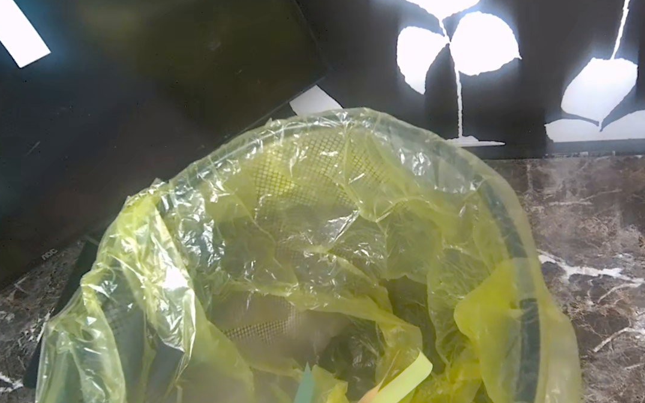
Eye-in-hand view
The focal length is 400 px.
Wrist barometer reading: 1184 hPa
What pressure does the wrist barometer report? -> 1184 hPa
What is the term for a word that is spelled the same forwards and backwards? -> Such a word is called a palindrome.
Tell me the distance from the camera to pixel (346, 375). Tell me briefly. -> Along the camera's viewing axis, pixel (346, 375) is 42.4 centimeters out.
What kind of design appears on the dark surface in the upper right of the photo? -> Leaves on stems
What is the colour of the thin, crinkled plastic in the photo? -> Translucent yellow
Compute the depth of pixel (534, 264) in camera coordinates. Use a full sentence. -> The distance between the camera and pixel (534, 264) comes out to 16.3 centimeters.
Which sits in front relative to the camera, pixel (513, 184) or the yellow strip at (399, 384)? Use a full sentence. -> Between the yellow strip at (399, 384) and pixel (513, 184), the nearer to the camera turns out to be the yellow strip at (399, 384).
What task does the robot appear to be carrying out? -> Possibly disposing of an item
